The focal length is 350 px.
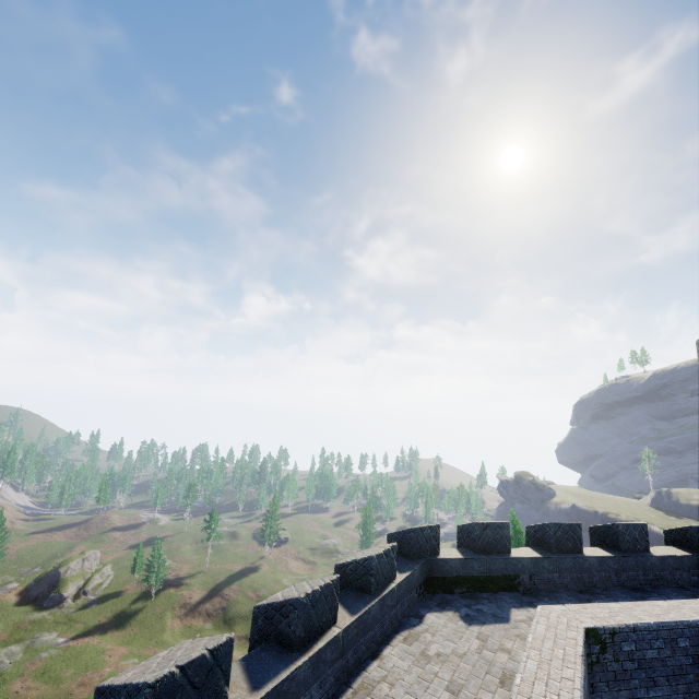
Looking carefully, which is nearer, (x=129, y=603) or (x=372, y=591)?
(x=372, y=591)

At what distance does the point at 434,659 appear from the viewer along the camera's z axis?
26.7ft

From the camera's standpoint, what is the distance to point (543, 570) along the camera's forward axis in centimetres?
1211

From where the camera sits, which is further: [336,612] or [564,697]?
[336,612]

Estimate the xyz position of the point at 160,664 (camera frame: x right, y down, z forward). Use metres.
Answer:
(-2.65, 4.40, 4.88)

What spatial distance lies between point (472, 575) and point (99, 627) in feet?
230

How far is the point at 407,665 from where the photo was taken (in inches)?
308

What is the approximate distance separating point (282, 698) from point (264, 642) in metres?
1.08

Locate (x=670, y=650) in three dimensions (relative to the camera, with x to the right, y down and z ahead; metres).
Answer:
(7.56, 7.10, 8.24)

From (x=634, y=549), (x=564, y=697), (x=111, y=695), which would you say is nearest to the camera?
(x=111, y=695)

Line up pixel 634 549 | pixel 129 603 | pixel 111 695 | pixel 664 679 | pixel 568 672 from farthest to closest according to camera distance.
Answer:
1. pixel 129 603
2. pixel 634 549
3. pixel 664 679
4. pixel 568 672
5. pixel 111 695

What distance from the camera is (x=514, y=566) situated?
470 inches

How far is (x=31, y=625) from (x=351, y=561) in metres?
74.5

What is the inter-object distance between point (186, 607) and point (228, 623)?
8.41m

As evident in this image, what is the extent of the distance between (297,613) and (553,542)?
10.6 metres

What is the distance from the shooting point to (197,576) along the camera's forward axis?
71562 mm

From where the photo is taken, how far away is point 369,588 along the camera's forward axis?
8789mm

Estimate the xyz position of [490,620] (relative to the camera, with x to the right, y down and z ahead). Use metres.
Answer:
(4.00, 7.67, 9.88)

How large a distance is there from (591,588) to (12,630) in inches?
3052

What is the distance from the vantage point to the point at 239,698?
5.32 m

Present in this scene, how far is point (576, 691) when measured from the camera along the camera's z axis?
591 cm

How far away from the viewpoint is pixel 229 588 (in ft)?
224

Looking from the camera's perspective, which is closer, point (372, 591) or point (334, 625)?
point (334, 625)
